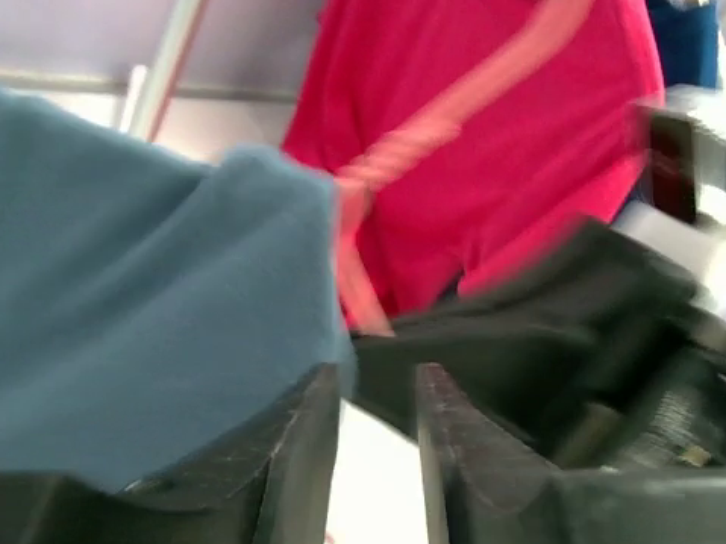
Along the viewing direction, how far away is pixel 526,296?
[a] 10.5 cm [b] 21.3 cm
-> [b] 21.3 cm
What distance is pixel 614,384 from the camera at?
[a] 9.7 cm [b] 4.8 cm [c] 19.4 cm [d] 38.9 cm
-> [c] 19.4 cm
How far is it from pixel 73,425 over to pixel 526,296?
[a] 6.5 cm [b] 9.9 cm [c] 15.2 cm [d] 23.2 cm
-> [c] 15.2 cm
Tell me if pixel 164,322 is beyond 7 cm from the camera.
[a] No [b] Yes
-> [b] Yes
